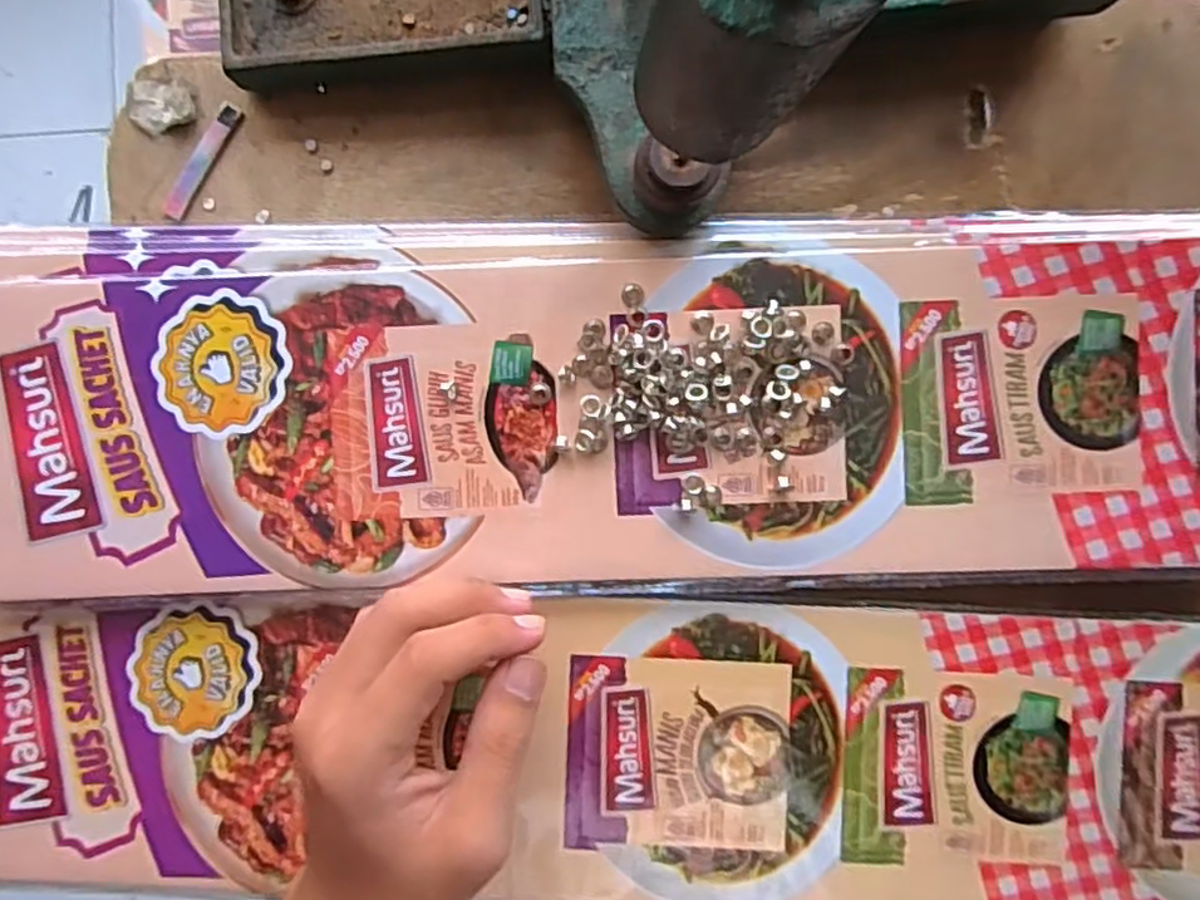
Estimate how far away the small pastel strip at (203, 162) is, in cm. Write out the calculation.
Endpoints: (235, 105), (167, 222)
Actual span ~ 5.8 cm
Span in the image = sqrt((235 - 167)**2 + (222 - 105)**2) = 135 px
Focal length ~ 790 px
Depth = focal length * actual span / span in the image = 790 * 5.8 / 135 = 33.9 cm
